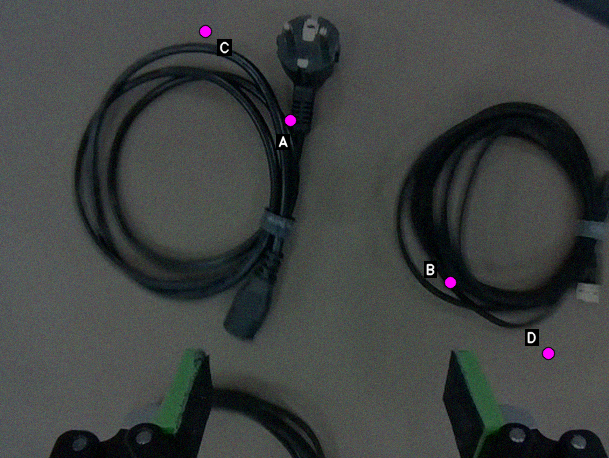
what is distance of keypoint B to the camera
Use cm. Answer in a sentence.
The distance between the lens and keypoint B is 24.7 centimeters.
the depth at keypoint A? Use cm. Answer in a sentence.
Keypoint A lies at roughly 25.7 centimeters from the camera.
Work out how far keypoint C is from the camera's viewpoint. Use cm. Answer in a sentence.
The depth at keypoint C is 25.7 centimeters.
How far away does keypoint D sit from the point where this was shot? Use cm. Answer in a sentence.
Relative to the camera, keypoint D sits at a depth of 25.4 centimeters.
